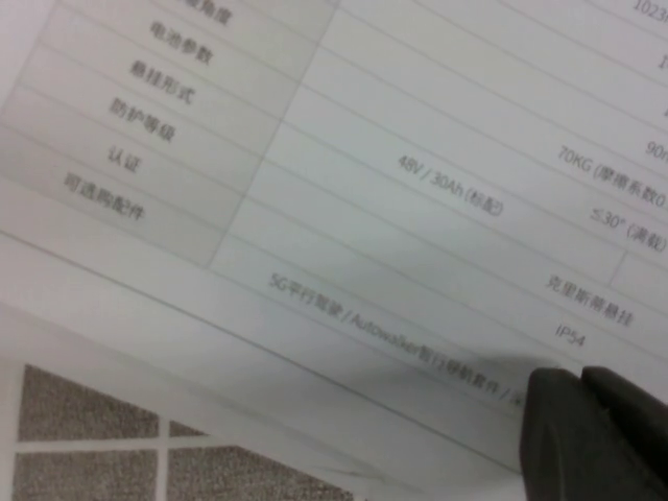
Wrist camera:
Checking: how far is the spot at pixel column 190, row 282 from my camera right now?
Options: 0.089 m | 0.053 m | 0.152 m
0.152 m
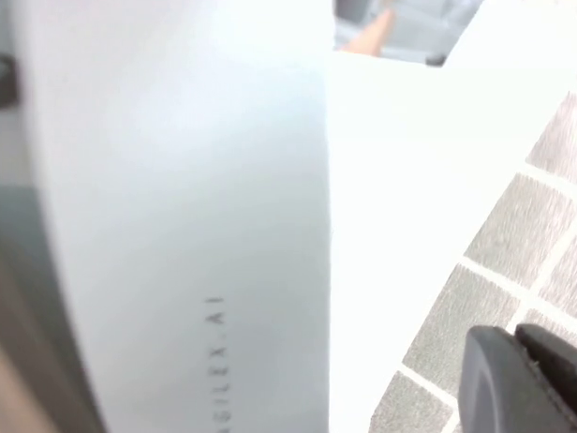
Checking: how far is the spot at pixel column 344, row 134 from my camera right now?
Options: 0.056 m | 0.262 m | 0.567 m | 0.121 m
0.262 m
